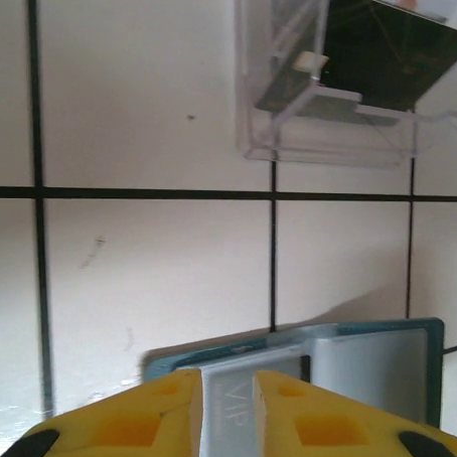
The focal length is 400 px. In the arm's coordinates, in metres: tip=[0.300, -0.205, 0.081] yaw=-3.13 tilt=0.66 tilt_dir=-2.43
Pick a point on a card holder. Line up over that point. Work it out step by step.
Card holder: at (376, 363)
Going straight down, the gripper lands at: (132, 321)
Error right in the picture: about 0.119 m
Error up in the picture: about -0.031 m
Picture right, in the arm's axes = (cos(yaw), sin(yaw)) = (cos(-3.13), sin(-3.13)) = (-1.000, -0.012)
Picture up, in the arm's axes = (-sin(yaw), cos(yaw)) = (0.012, -1.000)
Move = error right * picture right + error up * picture up = 0.119 * (-1.000, -0.012) + (-0.031) * (0.012, -1.000) = (-0.119, 0.030) m
Goal = tip + move = (0.300, -0.205) + (-0.119, 0.030) = (0.181, -0.175) m
Length of the move = sqrt((-0.119)^2 + 0.030^2) = 0.123 m
Lined up to begin with (within 0.02 m)? 0.123 >= 0.02, so no
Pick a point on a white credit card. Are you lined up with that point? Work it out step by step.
White credit card: at (229, 429)
Going straight down, the gripper lands at: (132, 321)
Error right in the picture: about 0.040 m
Error up in the picture: about -0.050 m
Picture right, in the arm's axes = (cos(yaw), sin(yaw)) = (cos(-3.13), sin(-3.13)) = (-1.000, -0.012)
Picture up, in the arm's axes = (-sin(yaw), cos(yaw)) = (0.012, -1.000)
Move = error right * picture right + error up * picture up = 0.040 * (-1.000, -0.012) + (-0.050) * (0.012, -1.000) = (-0.041, 0.050) m
Goal = tip + move = (0.300, -0.205) + (-0.041, 0.050) = (0.259, -0.155) m
Length of the move = sqrt((-0.041)^2 + 0.050^2) = 0.065 m
Lined up (within 0.02 m)? 0.065 >= 0.02, so no
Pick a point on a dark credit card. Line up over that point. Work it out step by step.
Dark credit card: at (387, 60)
Going straight down, the gripper lands at: (132, 321)
Error right in the picture: about 0.096 m
Error up in the picture: about 0.107 m
Picture right, in the arm's axes = (cos(yaw), sin(yaw)) = (cos(-3.13), sin(-3.13)) = (-1.000, -0.012)
Picture up, in the arm's axes = (-sin(yaw), cos(yaw)) = (0.012, -1.000)
Move = error right * picture right + error up * picture up = 0.096 * (-1.000, -0.012) + 0.107 * (0.012, -1.000) = (-0.095, -0.108) m
Goal = tip + move = (0.300, -0.205) + (-0.095, -0.108) = (0.205, -0.313) m
Length of the move = sqrt((-0.095)^2 + (-0.108)^2) = 0.144 m
Lined up to begin with (within 0.02 m)? 0.144 >= 0.02, so no
